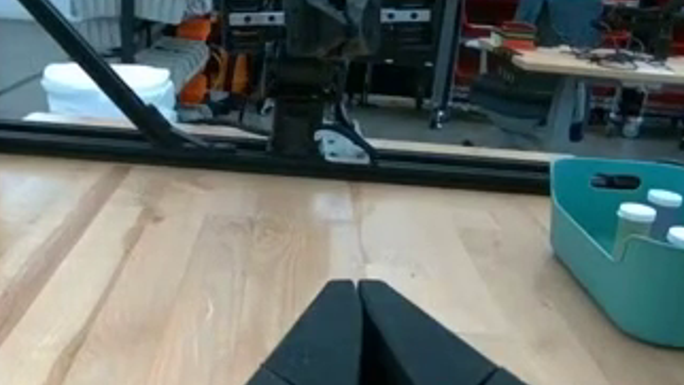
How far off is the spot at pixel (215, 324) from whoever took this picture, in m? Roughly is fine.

0.45 m.

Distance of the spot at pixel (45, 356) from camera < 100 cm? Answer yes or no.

Yes.

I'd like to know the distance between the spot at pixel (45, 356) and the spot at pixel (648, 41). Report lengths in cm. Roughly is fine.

288 cm.

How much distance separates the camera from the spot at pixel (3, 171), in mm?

683 mm.

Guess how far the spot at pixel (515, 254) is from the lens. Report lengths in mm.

619 mm.

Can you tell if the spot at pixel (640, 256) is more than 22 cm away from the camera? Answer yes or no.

Yes.

